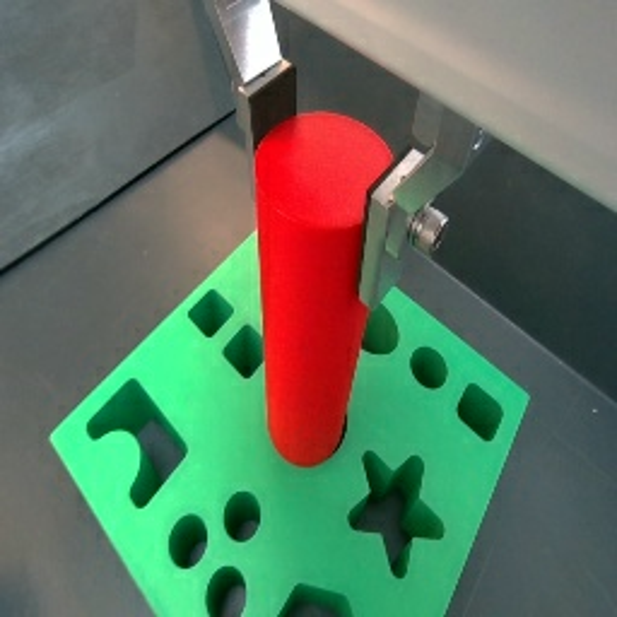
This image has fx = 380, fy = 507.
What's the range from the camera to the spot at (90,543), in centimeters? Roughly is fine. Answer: About 26 cm
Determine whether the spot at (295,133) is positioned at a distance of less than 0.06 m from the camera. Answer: No
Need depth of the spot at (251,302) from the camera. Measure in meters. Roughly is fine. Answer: About 0.29 m
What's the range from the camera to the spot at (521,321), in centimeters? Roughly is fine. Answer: About 35 cm
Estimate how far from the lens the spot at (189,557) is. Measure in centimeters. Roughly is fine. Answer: About 25 cm
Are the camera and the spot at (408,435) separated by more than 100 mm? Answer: Yes
